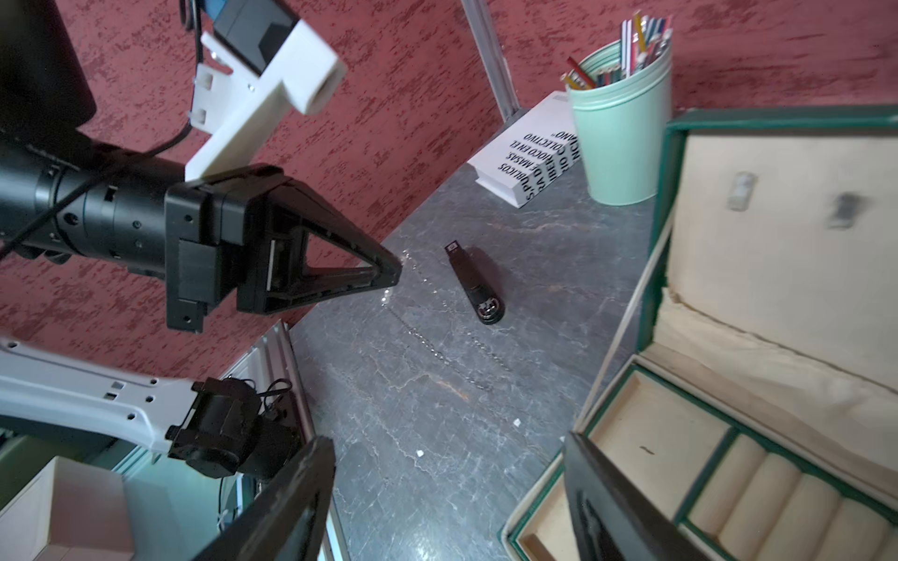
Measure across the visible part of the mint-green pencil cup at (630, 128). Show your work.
Physical size ≈ 15.0 cm
Endpoints: (621, 79), (645, 199)
Size in pixels = √((645 − 621)² + (199 − 79)²) = 122 px
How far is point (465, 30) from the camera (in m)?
0.685
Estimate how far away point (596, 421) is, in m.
0.242
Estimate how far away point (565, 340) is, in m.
0.355
